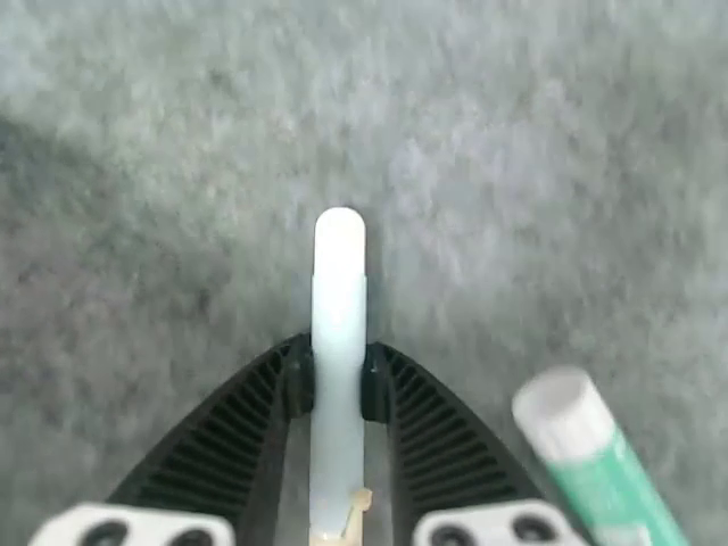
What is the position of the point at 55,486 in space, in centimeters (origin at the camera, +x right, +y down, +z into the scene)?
(-7.6, 5.0, 12.1)

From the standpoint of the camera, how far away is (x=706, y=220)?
0.129 m

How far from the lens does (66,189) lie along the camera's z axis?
0.113m

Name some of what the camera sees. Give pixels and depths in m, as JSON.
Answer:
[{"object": "green-and-white glue stick", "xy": [580, 449], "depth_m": 0.115}, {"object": "white stick", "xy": [339, 296], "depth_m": 0.115}]

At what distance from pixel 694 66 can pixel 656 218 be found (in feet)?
0.123

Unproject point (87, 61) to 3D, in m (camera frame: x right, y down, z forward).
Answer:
(-0.062, -0.045, 0.110)

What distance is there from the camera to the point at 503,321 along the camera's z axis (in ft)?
0.416

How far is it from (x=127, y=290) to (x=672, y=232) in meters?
0.131

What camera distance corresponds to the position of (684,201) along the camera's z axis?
128mm

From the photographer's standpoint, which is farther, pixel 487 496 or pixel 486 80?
pixel 486 80

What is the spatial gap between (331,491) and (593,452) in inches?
2.35

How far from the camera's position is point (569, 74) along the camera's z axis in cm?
12.1

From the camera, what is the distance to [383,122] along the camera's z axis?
4.64 inches

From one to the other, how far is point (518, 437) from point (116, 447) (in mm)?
98

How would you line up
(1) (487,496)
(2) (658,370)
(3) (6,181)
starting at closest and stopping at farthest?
(1) (487,496)
(3) (6,181)
(2) (658,370)

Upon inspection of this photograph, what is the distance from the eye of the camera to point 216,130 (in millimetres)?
114

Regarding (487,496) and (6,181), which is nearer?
(487,496)

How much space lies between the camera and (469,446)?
0.306 feet
